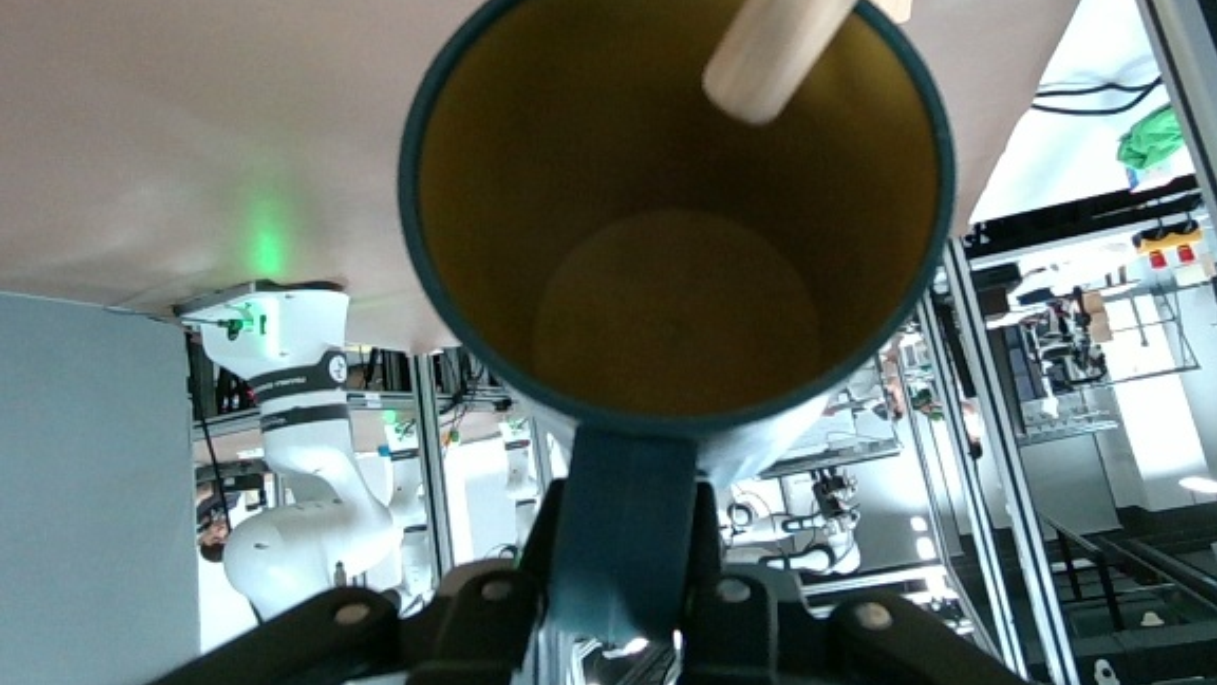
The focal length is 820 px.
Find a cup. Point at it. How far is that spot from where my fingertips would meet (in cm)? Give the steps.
Where the fingertips would meet: at (631, 555), depth ≈ 16.4 cm
Cup: at (668, 269), depth ≈ 20.5 cm
Forward = object depth − fingertip depth = 20.5 − 16.4 = 4.1 cm
Right of the fingertips ≈ 0.7 cm
Down from the fingertips ≈ -5.6 cm
Straight-line distance = √(forward² + right² + down²) = √(4.1² + 0.7² + (-5.6)²) = 7.0 cm
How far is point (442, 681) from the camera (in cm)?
9.1
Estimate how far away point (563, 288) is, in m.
0.202
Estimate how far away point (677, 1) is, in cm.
14.8
